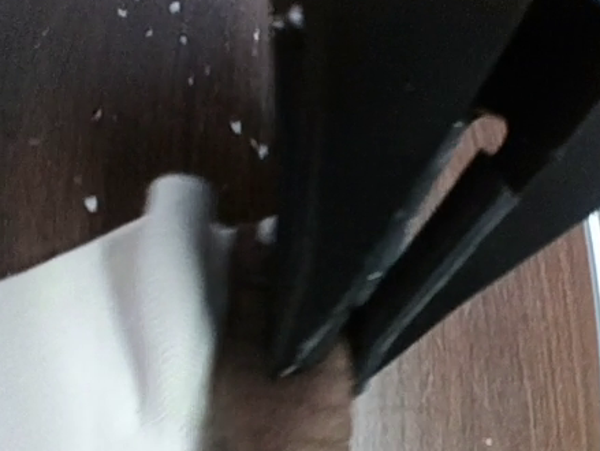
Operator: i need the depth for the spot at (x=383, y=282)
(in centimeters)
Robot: roughly 7.7 cm
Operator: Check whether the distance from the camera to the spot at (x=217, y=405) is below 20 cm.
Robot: yes
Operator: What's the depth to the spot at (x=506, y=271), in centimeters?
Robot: roughly 6.6 cm
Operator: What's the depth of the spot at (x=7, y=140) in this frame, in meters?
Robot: roughly 0.090 m
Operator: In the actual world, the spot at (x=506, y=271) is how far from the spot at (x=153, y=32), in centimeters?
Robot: roughly 10.4 cm
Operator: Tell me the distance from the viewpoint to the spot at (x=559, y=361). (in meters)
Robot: roughly 0.154 m
